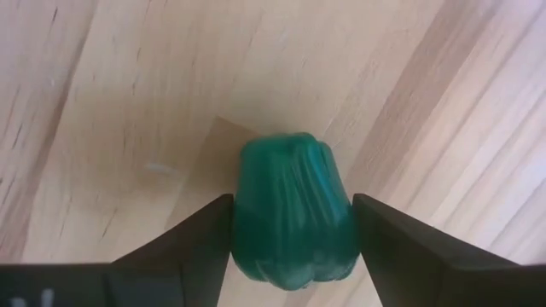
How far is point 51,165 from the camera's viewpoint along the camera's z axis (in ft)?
0.32

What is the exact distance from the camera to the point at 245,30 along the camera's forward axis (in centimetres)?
9.9

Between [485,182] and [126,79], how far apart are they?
204 mm

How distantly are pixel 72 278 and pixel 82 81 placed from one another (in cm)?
7.8

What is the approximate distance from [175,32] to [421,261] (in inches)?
3.91

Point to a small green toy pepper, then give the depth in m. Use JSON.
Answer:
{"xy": [296, 216], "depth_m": 0.088}

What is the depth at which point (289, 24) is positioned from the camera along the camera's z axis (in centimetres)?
10.3

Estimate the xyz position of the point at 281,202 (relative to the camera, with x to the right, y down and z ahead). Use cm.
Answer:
(0.3, 1.5, 8.9)

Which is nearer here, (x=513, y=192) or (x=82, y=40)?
(x=82, y=40)

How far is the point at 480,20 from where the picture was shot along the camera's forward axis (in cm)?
12.7

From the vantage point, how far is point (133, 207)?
0.366 ft

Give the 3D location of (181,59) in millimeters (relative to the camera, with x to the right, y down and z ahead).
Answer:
(-31, -33, 97)

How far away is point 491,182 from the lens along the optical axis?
174 millimetres

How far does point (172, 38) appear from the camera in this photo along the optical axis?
0.09 metres

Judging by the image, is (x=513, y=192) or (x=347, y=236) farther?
(x=513, y=192)

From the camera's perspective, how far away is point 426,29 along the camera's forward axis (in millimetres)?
120

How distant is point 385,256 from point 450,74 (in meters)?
0.10

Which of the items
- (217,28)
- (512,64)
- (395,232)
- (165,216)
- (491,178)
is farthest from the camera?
(491,178)
